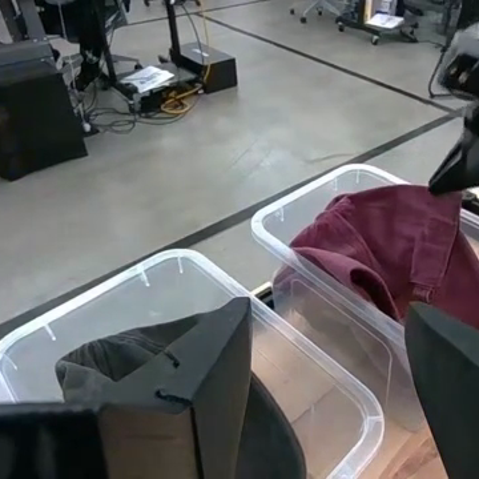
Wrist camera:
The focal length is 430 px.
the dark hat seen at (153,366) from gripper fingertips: 5.2 centimetres
